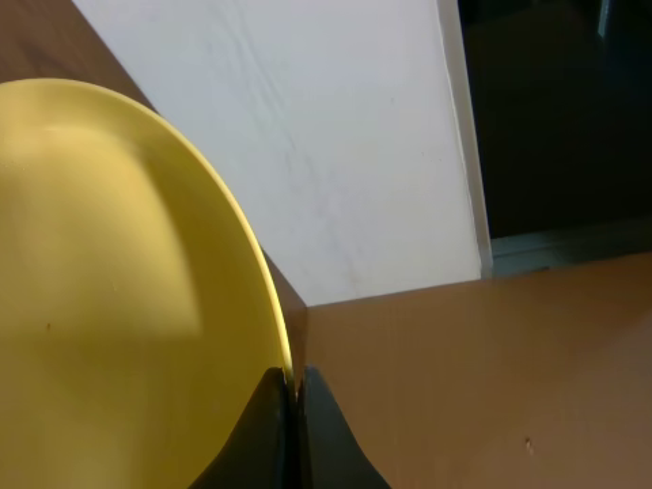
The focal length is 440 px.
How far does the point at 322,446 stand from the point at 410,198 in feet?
2.192

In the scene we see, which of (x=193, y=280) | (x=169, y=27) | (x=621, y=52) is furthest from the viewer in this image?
(x=621, y=52)

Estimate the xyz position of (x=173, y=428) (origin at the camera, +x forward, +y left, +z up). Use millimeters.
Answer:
(118, 42, -51)

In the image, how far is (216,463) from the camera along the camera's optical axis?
5.7cm

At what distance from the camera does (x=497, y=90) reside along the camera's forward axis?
3.890 ft

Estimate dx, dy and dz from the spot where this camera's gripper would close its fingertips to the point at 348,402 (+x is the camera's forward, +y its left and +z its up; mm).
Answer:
(716, -48, -254)

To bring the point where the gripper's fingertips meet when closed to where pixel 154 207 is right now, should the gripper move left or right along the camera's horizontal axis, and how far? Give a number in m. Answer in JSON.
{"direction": "left", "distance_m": 0.040}

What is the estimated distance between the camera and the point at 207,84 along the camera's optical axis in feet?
1.750

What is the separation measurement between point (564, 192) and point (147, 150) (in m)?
1.425

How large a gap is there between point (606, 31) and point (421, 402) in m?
0.972

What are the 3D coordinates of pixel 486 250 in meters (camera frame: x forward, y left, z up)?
(0.818, -0.286, -0.011)

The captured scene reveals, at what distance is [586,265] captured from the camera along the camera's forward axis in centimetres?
81.3

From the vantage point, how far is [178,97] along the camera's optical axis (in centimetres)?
54.6

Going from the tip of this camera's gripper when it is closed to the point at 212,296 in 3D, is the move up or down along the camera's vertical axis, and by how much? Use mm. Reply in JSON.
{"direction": "up", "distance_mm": 20}

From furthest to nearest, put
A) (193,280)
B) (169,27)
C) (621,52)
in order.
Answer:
(621,52), (169,27), (193,280)

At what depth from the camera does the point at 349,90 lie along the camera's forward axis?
550 millimetres

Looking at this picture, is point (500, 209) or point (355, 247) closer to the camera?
point (355, 247)

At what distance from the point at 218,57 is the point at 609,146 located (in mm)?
1200

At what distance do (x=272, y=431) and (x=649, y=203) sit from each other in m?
1.608

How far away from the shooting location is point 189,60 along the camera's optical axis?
50.8cm

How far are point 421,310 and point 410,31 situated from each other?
53.0cm

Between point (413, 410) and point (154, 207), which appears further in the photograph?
point (413, 410)

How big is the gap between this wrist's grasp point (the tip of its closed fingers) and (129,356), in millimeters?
55

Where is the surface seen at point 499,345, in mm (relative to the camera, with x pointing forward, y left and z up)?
(778, -292, -172)

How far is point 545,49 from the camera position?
1.113 metres

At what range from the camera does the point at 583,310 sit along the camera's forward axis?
30.14 inches

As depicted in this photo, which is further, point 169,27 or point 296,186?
point 296,186
